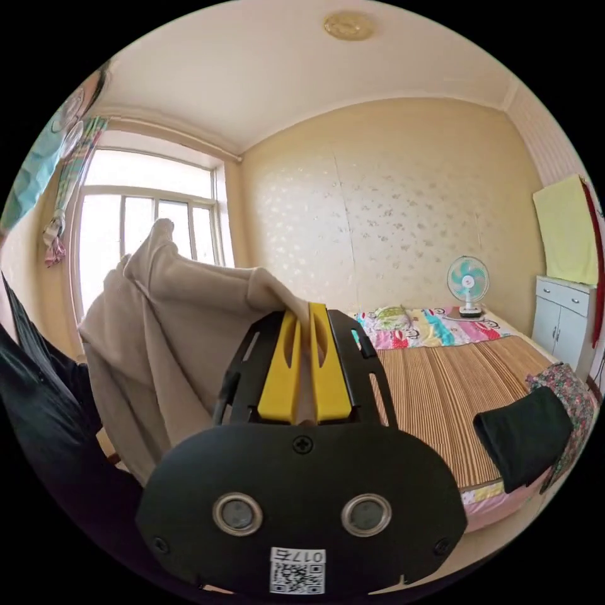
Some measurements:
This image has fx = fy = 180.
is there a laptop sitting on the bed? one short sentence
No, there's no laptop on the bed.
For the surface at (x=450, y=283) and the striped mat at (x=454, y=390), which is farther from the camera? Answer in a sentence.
I think the surface at (x=450, y=283).
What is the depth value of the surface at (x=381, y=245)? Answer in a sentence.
It's 5.3ft away.
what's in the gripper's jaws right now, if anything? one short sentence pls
The yellow jaws are gripping a piece of beige-brown cloth.
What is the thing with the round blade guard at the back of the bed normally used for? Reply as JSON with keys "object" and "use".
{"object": "electric fan", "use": "blowing air to cool people or a room"}
